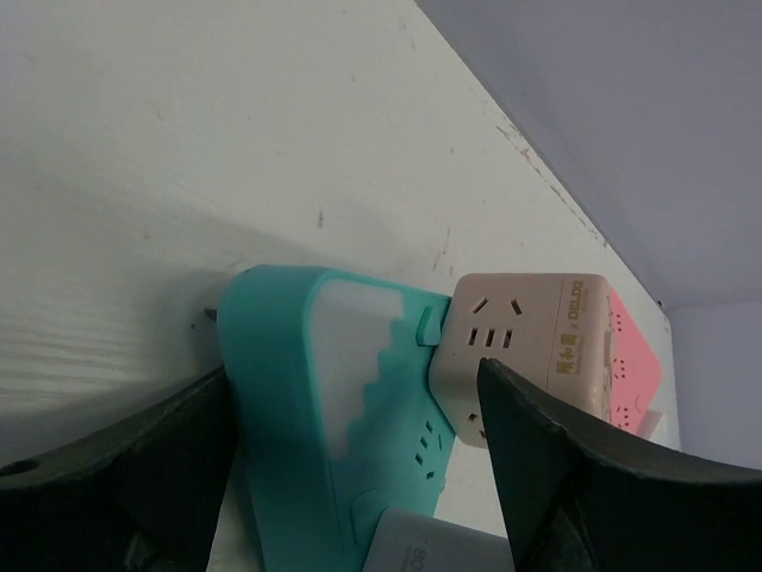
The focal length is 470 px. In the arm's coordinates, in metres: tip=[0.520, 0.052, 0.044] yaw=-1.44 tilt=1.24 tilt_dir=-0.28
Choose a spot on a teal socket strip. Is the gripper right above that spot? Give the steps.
Teal socket strip: at (286, 405)
Spot straight below the gripper: (363, 366)
Gap right in the picture: about -0.033 m
Gap up in the picture: about -0.011 m
Picture right, in the arm's axes = (cos(yaw), sin(yaw)) = (cos(-1.44), sin(-1.44)) = (0.130, -0.991)
Picture up, in the arm's axes = (-sin(yaw), cos(yaw)) = (0.991, 0.130)
Move = gap right * picture right + gap up * picture up = -0.033 * (0.130, -0.991) + (-0.011) * (0.991, 0.130) = (-0.015, 0.031) m
New position = tip + move = (0.520, 0.052) + (-0.015, 0.031) = (0.505, 0.083) m
Distance to move = sqrt((-0.015)^2 + 0.031^2) = 0.034 m
Lined up (within 0.02 m)? 0.034 >= 0.02, so no
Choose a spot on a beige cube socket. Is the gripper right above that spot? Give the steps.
Beige cube socket: at (535, 344)
Spot straight below the gripper: (363, 366)
Gap right in the picture: about 0.039 m
Gap up in the picture: about 0.007 m
Picture right, in the arm's axes = (cos(yaw), sin(yaw)) = (cos(-1.44), sin(-1.44)) = (0.130, -0.991)
Picture up, in the arm's axes = (-sin(yaw), cos(yaw)) = (0.991, 0.130)
Move = gap right * picture right + gap up * picture up = 0.039 * (0.130, -0.991) + 0.007 * (0.991, 0.130) = (0.012, -0.038) m
New position = tip + move = (0.520, 0.052) + (0.012, -0.038) = (0.532, 0.014) m
Distance to move = sqrt(0.012^2 + (-0.038)^2) = 0.040 m
Lined up (within 0.02 m)? 0.040 >= 0.02, so no
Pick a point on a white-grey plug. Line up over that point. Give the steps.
White-grey plug: at (435, 542)
Spot straight below the gripper: (363, 366)
Gap right in the picture: about 0.004 m
Gap up in the picture: about -0.049 m
Picture right, in the arm's axes = (cos(yaw), sin(yaw)) = (cos(-1.44), sin(-1.44)) = (0.130, -0.991)
Picture up, in the arm's axes = (-sin(yaw), cos(yaw)) = (0.991, 0.130)
Move = gap right * picture right + gap up * picture up = 0.004 * (0.130, -0.991) + (-0.049) * (0.991, 0.130) = (-0.048, -0.010) m
New position = tip + move = (0.520, 0.052) + (-0.048, -0.010) = (0.472, 0.042) m
Distance to move = sqrt((-0.048)^2 + (-0.010)^2) = 0.049 m
Lined up already (within 0.02 m)? 0.049 >= 0.02, so no
